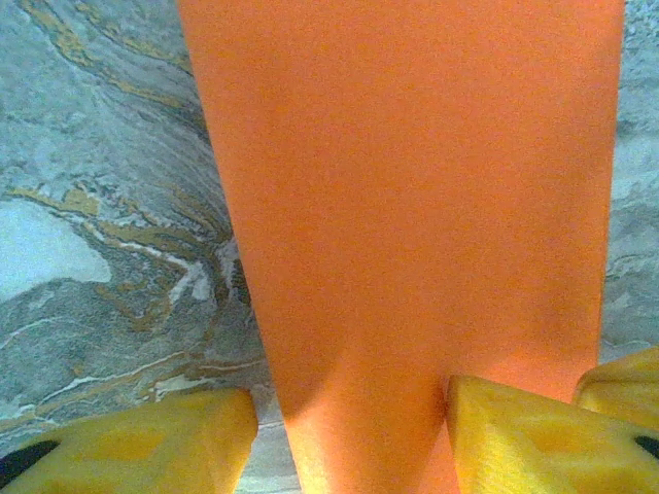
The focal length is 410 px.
What is the distance between the camera and the paper near (412, 206)? A rough figure will do. Don't use digits.
eight centimetres
Depth reading at the spot at (259, 404)? A rough figure will do. Don't use digits.
nine centimetres
Please tell me the depth of the spot at (219, 90) as seen from the camera. A rough figure will do. Don't use digits.
seven centimetres
From the camera, how far is the spot at (317, 322)? A rough figure will do. Don't use digits.
eight centimetres
Quick one: depth of the spot at (425, 469)? A rough figure will do. Don't use digits.
ten centimetres
Give the 3D distance separating the spot at (317, 322) and the paper near (412, 206). A rough figure will do. Don't use digits.
three centimetres
If you measured straight from the spot at (103, 233) to the spot at (276, 271) with a ruler, what would you get? A rough figure will do. Don't use digits.
three centimetres
Not the pixel distance, the real one: how far is the spot at (487, 366) from the spot at (219, 90)? A rough figure will do. Don't use digits.
nine centimetres
